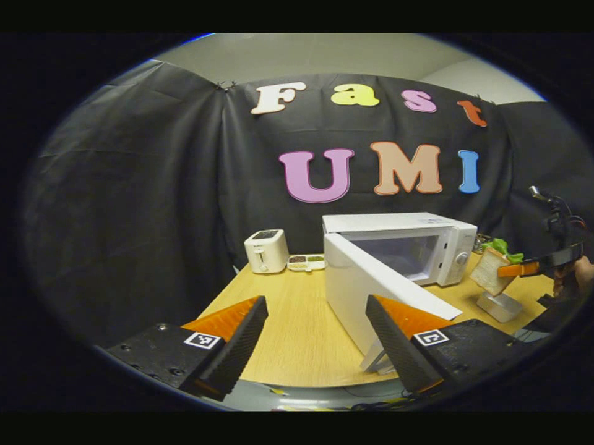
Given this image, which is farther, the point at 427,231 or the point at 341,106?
the point at 341,106

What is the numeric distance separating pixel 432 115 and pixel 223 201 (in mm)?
1136

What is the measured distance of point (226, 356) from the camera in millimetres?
63

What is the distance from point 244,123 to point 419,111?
33.47 inches

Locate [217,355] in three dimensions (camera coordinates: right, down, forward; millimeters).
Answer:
(-36, 65, 62)

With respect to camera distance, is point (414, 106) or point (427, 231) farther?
point (414, 106)

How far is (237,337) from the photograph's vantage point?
8.1 cm

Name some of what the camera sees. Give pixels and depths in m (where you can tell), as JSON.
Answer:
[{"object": "small tray", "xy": [306, 262], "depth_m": 0.761}, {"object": "white toaster", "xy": [266, 250], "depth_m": 0.668}, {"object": "white microwave", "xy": [406, 244], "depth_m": 0.529}, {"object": "white stand", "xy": [500, 306]}]

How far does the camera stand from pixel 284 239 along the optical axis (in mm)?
818

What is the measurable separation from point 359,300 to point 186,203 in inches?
29.55

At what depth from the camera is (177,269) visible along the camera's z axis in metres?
0.662

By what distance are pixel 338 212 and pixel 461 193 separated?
2.115 ft

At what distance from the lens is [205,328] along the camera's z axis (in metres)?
0.086

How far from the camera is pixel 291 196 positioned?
843 mm

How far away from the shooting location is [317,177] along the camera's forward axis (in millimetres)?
820

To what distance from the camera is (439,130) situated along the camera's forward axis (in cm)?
67.2

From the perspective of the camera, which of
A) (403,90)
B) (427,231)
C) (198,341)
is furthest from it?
(403,90)

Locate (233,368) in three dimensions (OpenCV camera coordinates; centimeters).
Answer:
(-3.3, 7.8, 6.6)
